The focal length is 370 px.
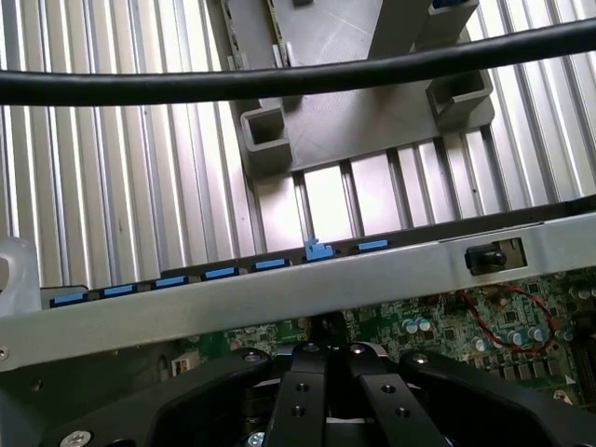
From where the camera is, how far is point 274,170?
0.974 feet

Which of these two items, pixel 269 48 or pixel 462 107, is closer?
pixel 462 107

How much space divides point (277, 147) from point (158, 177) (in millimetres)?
109

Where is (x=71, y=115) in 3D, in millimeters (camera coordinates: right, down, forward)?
(-194, -97, 311)

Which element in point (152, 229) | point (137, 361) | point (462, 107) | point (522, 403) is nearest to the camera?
point (522, 403)

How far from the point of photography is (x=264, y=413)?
105 millimetres

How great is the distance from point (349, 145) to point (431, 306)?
13.9 cm

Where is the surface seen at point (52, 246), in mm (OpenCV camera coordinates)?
(-199, 15, 296)

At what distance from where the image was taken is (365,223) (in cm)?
29.3

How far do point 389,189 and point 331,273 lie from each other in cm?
19.4

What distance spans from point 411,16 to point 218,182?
0.182 meters

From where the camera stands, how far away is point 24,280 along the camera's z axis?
0.499ft

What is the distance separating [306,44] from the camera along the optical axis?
30.5cm

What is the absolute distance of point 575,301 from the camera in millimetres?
261

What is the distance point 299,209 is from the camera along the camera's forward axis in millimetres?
296

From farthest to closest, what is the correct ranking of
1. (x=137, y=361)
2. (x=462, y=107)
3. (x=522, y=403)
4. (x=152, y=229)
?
(x=152, y=229) → (x=462, y=107) → (x=137, y=361) → (x=522, y=403)

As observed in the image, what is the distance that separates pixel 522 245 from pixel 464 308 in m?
0.158

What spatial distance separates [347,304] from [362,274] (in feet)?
0.035

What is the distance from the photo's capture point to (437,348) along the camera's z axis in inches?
10.22

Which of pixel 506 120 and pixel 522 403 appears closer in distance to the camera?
pixel 522 403

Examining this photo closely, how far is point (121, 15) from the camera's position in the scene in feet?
1.053

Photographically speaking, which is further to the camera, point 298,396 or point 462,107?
point 462,107

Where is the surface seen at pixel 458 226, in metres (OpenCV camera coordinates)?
(0.120, -0.001, 0.272)
